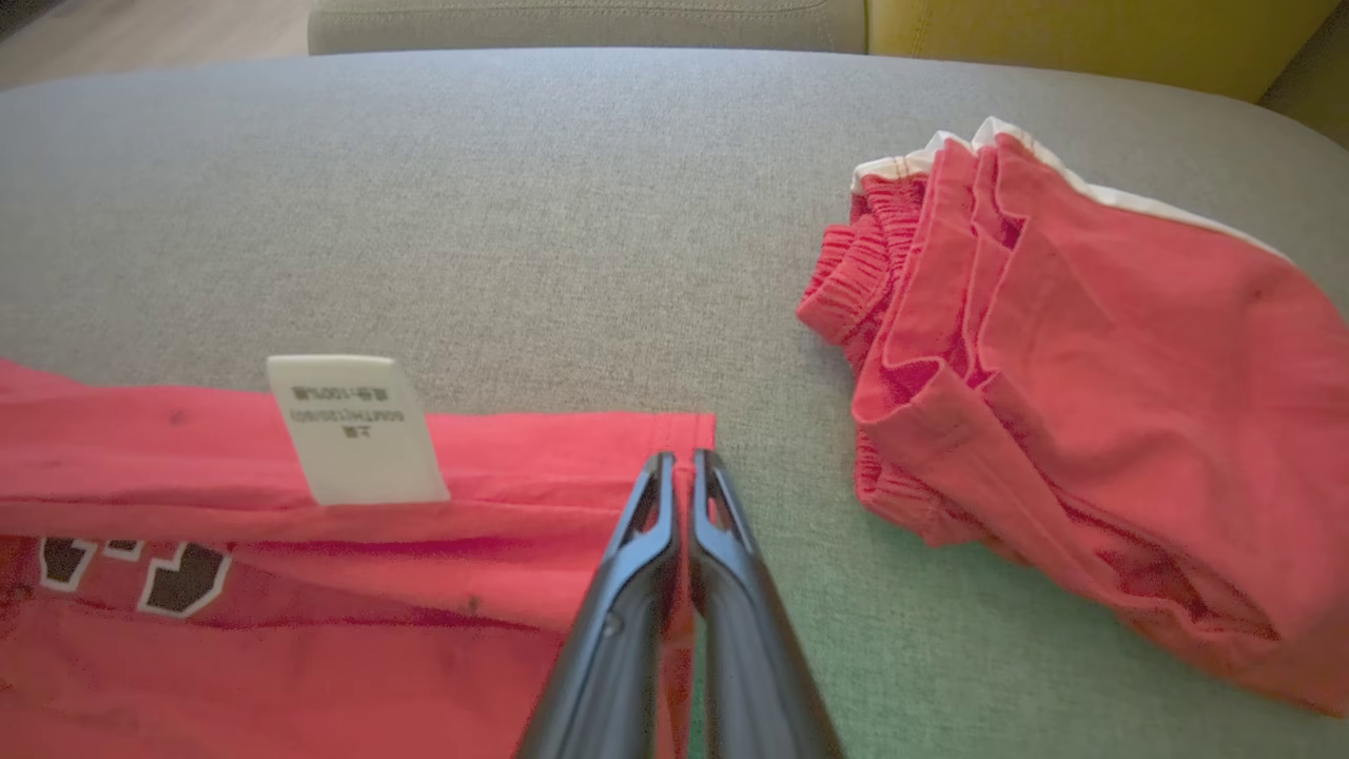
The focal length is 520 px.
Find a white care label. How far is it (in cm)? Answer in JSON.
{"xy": [349, 404], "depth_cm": 9.2}
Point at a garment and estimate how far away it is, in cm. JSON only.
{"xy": [344, 630], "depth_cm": 14.4}
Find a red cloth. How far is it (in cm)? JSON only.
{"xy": [1098, 351], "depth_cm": 14.7}
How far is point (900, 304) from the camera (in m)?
0.15
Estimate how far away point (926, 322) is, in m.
0.14
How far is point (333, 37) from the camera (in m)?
0.51
